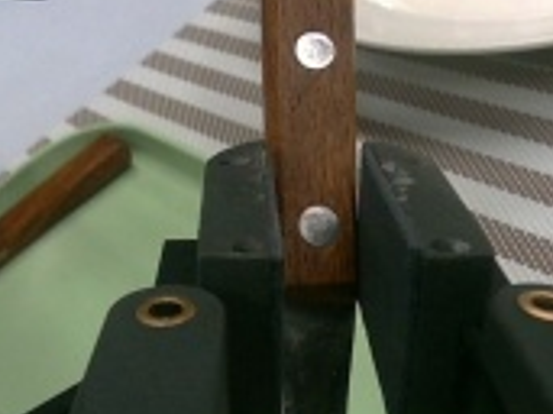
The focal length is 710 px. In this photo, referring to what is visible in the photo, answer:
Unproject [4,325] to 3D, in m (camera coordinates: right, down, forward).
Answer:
(-0.091, 0.040, 0.233)

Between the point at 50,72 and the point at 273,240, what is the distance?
1.006ft

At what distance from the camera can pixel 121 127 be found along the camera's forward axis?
27.3 centimetres

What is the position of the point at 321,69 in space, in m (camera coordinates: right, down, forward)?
(0.006, -0.018, 0.095)

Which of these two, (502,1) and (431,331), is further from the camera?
(502,1)

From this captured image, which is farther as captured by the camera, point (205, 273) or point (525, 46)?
point (525, 46)

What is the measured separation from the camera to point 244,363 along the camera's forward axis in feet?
0.262

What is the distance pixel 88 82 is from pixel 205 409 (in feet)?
0.979

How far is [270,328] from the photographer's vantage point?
0.079 m

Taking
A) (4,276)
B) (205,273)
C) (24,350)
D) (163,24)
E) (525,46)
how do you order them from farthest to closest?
1. (163,24)
2. (4,276)
3. (24,350)
4. (525,46)
5. (205,273)

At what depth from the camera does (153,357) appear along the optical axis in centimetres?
6.6

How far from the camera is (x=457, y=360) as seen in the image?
8.0 centimetres

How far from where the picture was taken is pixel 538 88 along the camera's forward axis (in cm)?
24.2

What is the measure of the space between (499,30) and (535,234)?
0.210ft

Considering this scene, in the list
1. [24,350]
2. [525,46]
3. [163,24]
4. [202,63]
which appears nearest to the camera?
[525,46]

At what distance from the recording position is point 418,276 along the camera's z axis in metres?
0.077

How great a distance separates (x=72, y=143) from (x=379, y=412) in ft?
0.556

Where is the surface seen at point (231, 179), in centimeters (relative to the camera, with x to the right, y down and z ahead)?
(-0.6, -0.4, 9.4)

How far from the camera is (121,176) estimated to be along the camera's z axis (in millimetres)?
271

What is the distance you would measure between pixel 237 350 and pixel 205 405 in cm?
1.9

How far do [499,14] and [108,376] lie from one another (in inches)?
9.36

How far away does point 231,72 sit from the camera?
0.305m

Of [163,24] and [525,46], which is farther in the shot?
[163,24]
